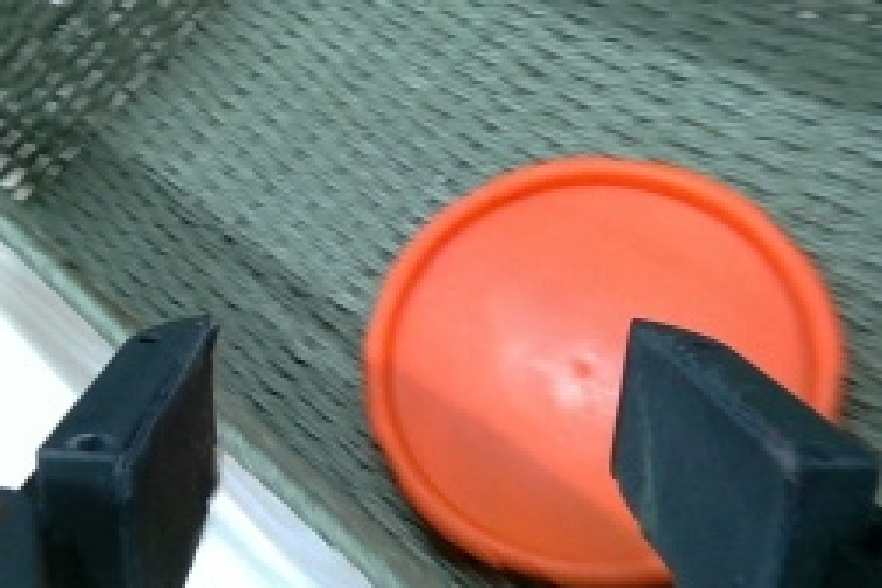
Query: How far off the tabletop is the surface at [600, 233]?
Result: 0.8 inches
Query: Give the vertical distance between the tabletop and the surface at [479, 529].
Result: 0.7 inches
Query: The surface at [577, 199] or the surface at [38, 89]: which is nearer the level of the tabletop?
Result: the surface at [577, 199]
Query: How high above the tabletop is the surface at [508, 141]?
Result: 0.0 inches
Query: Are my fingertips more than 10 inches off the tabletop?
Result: nope
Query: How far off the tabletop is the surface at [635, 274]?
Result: 0.7 inches
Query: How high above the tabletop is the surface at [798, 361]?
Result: 0.7 inches
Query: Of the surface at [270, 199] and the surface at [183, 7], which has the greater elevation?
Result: the surface at [183, 7]
